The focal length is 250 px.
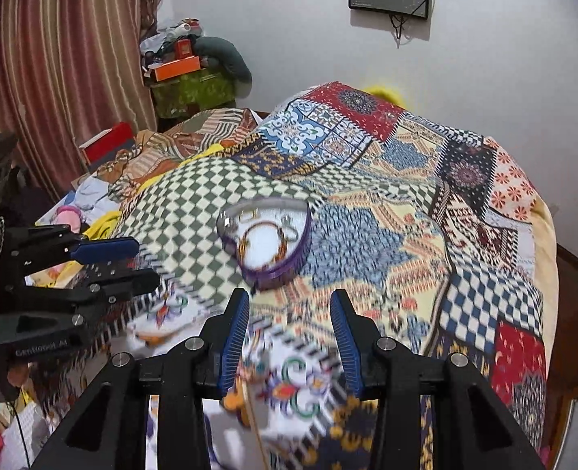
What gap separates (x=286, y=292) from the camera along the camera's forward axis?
0.746 ft

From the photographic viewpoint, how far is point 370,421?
129 millimetres

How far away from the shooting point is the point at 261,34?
3.943ft

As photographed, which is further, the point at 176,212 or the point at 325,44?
the point at 325,44

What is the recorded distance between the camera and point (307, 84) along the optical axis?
132.6 cm

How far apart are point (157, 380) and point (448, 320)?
238 millimetres

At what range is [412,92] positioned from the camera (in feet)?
3.42

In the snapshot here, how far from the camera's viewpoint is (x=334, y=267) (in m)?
0.25

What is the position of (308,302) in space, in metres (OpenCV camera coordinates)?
(0.016, 0.055, 0.200)

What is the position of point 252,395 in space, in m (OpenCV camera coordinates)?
(-0.025, 0.110, 0.145)

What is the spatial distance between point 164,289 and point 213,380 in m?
0.20

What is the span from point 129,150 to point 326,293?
0.99 meters

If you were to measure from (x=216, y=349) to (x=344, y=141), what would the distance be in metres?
0.52

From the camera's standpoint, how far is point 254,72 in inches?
56.21

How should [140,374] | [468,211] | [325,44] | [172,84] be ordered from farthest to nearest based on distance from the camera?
[172,84]
[325,44]
[468,211]
[140,374]

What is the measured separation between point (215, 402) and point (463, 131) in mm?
782

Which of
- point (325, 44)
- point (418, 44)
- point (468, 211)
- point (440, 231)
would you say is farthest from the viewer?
point (325, 44)

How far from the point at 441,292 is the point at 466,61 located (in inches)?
49.43

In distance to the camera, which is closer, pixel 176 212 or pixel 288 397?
pixel 288 397

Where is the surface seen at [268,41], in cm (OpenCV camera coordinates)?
(-12.4, -120.3, 121.6)

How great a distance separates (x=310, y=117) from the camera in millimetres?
528

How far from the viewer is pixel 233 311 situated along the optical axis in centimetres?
10.0
